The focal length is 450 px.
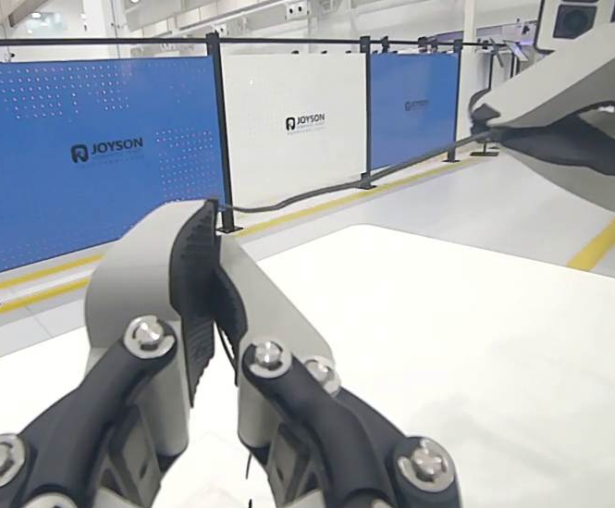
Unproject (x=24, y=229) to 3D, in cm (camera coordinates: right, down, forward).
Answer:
(-129.2, -10.7, 182.0)

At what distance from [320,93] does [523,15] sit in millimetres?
3295

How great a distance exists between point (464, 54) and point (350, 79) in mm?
1328

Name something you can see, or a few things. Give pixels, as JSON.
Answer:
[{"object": "tie", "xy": [342, 183]}]

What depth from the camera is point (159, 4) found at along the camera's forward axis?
5573 millimetres

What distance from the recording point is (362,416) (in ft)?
0.287

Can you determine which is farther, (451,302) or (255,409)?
(451,302)

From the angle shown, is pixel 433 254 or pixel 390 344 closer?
pixel 390 344

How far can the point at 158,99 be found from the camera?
212.5 cm

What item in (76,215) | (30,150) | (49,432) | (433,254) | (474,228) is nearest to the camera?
(49,432)

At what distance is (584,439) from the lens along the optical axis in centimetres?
34.6

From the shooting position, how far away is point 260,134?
2740mm

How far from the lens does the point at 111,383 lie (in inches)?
3.06

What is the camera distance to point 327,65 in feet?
9.766

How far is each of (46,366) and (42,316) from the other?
1561 millimetres

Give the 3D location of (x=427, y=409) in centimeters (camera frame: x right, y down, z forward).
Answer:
(9.1, 12.1, 37.5)

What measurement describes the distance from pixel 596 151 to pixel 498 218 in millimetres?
2674

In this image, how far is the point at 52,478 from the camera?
60 millimetres
